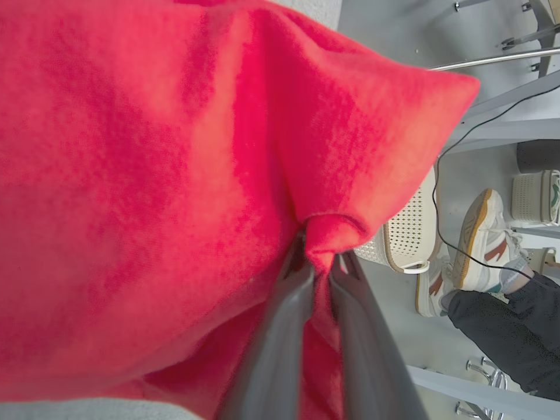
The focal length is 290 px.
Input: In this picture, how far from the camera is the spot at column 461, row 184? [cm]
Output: 113.7 cm
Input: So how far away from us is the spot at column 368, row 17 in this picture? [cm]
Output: 84.1 cm
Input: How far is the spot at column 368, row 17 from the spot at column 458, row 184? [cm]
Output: 73.1 cm
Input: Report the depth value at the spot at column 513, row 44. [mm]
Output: 1408 mm
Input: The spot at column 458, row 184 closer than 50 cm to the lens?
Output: no
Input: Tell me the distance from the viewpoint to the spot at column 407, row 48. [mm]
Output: 941 mm
